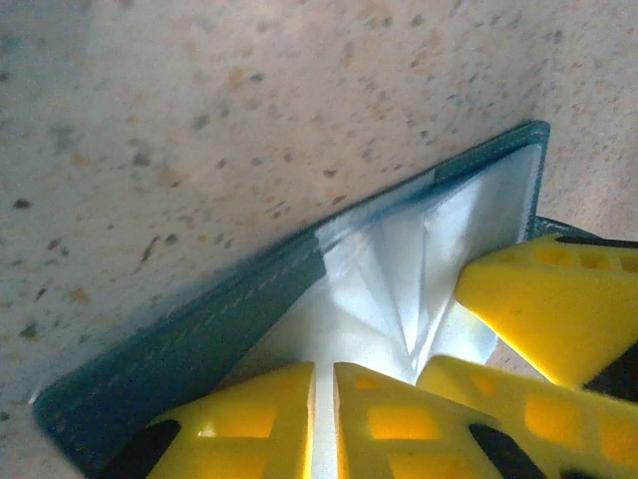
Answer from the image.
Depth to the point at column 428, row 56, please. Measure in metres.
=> 0.089 metres
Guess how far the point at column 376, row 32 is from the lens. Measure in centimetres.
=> 7.8 centimetres
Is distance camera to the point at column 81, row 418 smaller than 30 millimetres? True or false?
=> false
